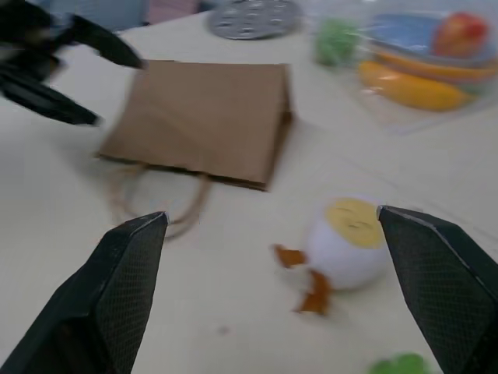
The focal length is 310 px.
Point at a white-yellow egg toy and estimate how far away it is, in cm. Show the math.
Location: (345, 253)
Endpoints: (312, 224), (358, 286)
Apparent span = √((358 - 312)² + (286 - 224)²) = 77 px
Physical span ≈ 5.3 cm
Distance from the camera = focal length · physical span / apparent span = 310 · 5.3 / 77 = 21.3 cm
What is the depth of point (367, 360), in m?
0.193
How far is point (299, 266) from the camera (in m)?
0.247
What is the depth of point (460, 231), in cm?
7.2
